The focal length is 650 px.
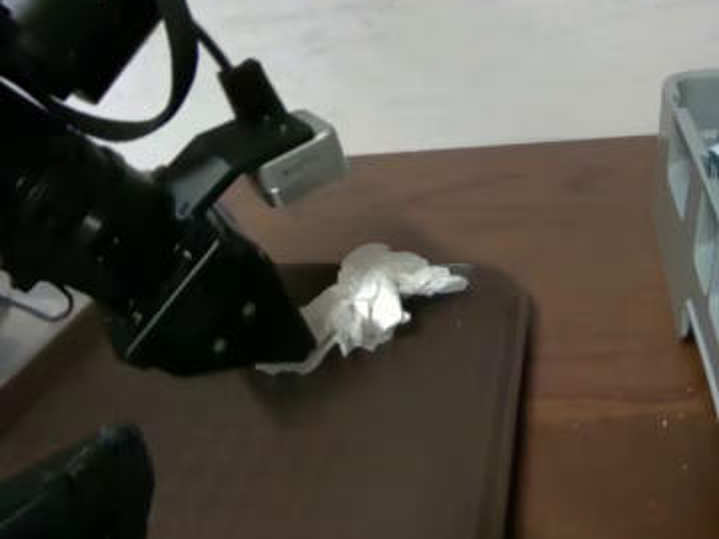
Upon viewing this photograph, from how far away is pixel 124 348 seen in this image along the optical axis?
278mm

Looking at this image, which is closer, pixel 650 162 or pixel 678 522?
pixel 678 522

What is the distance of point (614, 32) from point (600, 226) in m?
0.187

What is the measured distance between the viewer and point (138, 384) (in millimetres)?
406

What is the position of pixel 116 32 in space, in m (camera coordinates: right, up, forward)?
(-0.090, 0.090, 0.255)

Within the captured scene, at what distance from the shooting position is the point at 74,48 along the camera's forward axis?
246 millimetres

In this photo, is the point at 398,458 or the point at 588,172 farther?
the point at 588,172

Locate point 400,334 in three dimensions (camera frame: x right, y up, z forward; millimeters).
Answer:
(26, -38, 390)

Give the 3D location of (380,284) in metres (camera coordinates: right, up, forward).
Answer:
(0.014, -0.009, 0.389)

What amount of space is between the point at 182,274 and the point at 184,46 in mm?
94

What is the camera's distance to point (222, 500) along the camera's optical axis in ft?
1.042

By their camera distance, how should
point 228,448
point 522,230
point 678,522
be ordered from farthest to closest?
point 522,230
point 228,448
point 678,522

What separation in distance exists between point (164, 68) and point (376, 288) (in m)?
0.381

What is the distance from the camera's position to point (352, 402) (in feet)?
1.156

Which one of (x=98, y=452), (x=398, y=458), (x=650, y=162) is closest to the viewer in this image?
(x=98, y=452)

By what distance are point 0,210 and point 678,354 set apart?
0.313 metres

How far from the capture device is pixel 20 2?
23.4 cm

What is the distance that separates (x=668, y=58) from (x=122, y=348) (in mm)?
476

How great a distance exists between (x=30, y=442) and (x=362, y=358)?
183 millimetres

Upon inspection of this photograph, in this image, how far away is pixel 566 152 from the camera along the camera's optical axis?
1.834 feet

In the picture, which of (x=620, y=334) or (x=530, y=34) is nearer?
(x=620, y=334)

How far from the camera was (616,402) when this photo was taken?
0.311 m

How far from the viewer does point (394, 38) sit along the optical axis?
568mm
